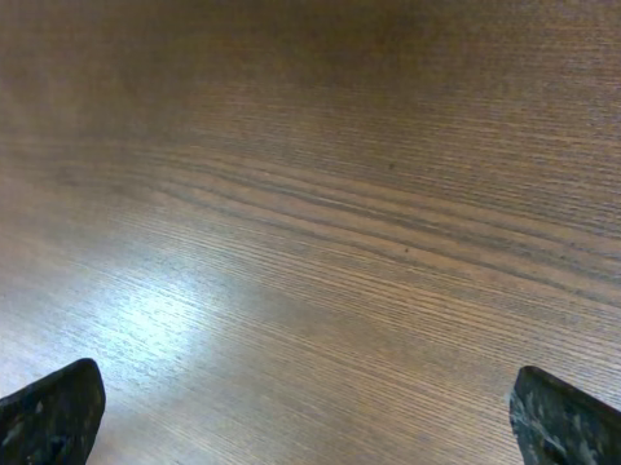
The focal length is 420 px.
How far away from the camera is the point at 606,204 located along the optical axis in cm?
18.2

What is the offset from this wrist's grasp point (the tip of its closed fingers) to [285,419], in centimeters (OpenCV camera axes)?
(-1.6, 8.4, 17.1)

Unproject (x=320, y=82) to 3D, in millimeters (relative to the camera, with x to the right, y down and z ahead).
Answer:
(5, -85, 237)

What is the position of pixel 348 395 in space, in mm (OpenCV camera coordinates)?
(22, 96, 245)

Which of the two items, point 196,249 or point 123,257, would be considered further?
point 123,257

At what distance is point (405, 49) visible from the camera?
21.5cm

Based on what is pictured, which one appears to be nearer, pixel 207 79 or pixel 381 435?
pixel 381 435

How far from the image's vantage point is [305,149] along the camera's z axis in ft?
0.803

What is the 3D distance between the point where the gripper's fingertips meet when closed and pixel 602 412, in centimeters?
5.5

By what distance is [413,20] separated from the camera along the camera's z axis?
0.212m

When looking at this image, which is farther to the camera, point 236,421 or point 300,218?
point 236,421

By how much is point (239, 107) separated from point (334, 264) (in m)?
0.114

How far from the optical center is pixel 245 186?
0.870 feet

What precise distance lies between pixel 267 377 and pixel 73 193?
0.720 ft

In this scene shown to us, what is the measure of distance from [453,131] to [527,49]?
0.047 metres

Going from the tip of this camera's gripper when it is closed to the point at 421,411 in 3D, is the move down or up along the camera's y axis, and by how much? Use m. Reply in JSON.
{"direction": "down", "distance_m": 0.062}

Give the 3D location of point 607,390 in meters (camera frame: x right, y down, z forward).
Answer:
(0.134, 0.072, 0.188)

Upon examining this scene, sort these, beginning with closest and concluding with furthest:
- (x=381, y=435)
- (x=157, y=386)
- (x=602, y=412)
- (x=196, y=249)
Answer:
1. (x=602, y=412)
2. (x=381, y=435)
3. (x=196, y=249)
4. (x=157, y=386)

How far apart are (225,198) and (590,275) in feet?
0.670

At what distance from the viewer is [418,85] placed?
0.701 ft

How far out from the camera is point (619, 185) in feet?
0.589

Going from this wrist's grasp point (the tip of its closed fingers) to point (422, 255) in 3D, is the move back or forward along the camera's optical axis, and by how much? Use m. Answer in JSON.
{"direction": "forward", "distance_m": 0.125}

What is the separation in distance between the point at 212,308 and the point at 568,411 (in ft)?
0.785

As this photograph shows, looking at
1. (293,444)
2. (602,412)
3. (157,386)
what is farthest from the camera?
(157,386)

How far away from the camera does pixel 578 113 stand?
184 mm

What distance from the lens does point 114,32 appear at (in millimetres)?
305

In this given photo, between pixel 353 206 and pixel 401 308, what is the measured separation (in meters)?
0.061
